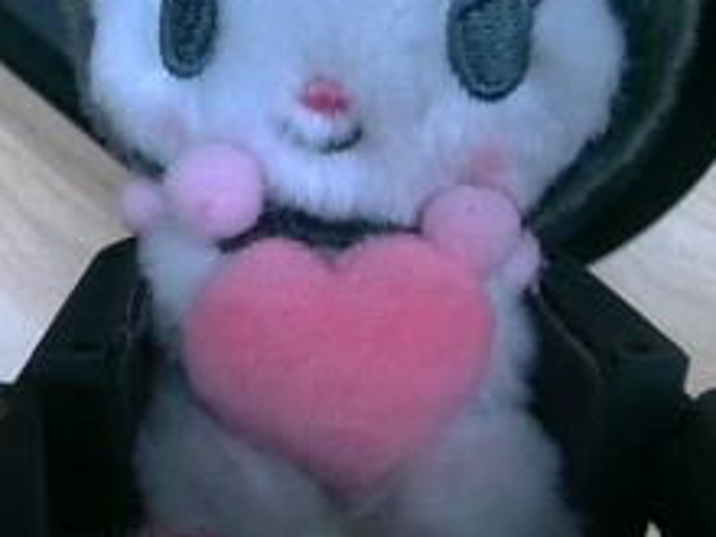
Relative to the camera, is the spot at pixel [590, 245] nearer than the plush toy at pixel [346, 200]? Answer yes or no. No
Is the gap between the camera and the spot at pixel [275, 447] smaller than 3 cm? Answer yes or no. No
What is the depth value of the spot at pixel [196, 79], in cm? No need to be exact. About 7 cm
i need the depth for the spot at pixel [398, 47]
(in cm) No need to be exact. About 7 cm
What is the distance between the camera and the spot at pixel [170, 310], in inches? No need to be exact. About 3 in
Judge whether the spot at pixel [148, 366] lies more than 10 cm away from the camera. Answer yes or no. No
